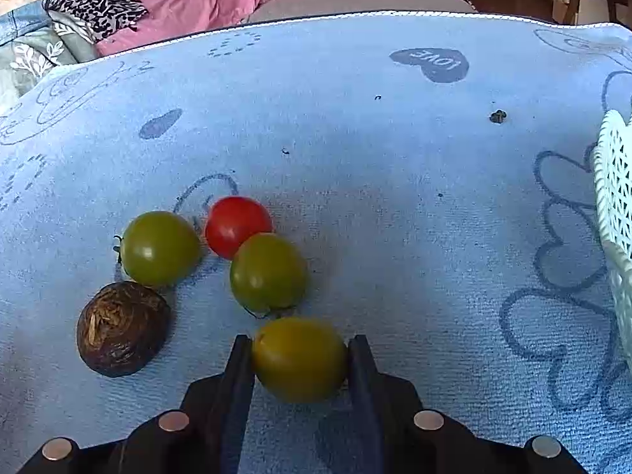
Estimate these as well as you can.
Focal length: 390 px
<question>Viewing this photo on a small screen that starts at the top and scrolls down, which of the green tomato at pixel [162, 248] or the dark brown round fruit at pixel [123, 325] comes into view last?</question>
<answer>the dark brown round fruit</answer>
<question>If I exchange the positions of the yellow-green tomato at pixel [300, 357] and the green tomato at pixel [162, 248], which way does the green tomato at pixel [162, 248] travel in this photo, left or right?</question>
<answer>right</answer>
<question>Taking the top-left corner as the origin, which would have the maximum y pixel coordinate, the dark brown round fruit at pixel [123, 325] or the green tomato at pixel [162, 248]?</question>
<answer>the dark brown round fruit</answer>
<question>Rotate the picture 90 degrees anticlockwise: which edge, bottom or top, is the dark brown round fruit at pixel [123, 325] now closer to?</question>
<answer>bottom</answer>
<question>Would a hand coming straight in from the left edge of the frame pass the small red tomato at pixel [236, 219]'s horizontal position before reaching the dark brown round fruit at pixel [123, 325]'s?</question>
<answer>no</answer>
